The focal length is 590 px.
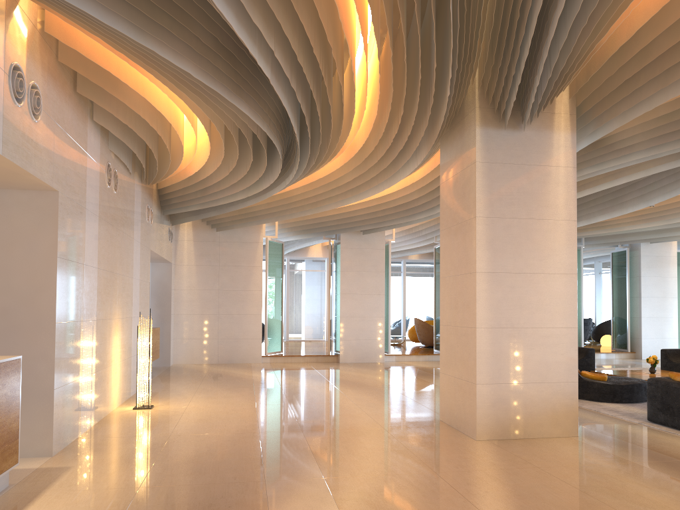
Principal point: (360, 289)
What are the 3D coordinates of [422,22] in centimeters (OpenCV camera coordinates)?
(76, -330, 728)

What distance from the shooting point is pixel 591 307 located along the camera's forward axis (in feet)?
81.9

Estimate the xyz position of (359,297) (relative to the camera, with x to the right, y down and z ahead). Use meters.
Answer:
(-0.02, 0.22, 16.11)

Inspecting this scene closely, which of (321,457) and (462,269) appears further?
(462,269)

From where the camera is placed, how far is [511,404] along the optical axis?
6638 mm

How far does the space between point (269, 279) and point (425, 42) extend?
32.9 feet

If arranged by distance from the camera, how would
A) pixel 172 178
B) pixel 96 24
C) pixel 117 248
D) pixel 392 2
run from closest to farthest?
1. pixel 96 24
2. pixel 392 2
3. pixel 117 248
4. pixel 172 178

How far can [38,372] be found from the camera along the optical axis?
18.8 ft

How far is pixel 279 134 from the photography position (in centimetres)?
760

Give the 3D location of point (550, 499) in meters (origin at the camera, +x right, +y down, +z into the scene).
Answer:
(1.46, 1.62, 4.51)

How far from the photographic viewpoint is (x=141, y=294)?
414 inches

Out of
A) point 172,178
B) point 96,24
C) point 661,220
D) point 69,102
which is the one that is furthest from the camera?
point 661,220

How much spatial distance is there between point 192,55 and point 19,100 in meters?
1.45

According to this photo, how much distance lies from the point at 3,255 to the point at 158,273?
926 centimetres

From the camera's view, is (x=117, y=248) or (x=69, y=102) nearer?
(x=69, y=102)

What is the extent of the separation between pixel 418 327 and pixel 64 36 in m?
15.1

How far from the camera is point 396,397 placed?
32.0ft

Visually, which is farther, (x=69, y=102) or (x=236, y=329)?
(x=236, y=329)

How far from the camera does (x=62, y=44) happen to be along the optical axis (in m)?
5.74

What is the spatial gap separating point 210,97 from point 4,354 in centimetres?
328

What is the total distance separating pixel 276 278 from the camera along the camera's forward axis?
16.5 metres

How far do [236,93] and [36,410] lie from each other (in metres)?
3.67

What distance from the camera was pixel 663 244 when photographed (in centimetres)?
1798
